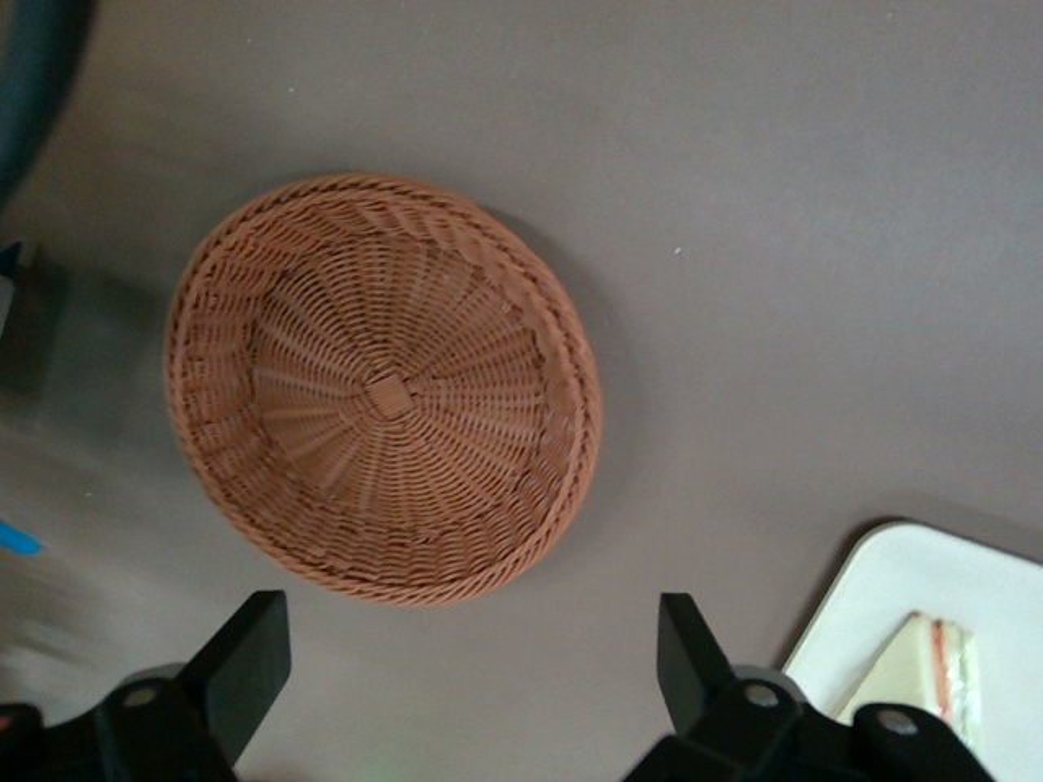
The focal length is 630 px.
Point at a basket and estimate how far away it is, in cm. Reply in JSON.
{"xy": [383, 391], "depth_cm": 44.4}
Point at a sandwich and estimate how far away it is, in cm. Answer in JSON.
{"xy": [937, 662], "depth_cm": 46.5}
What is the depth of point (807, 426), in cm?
42.7
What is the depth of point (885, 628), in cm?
46.2
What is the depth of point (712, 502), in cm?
45.5
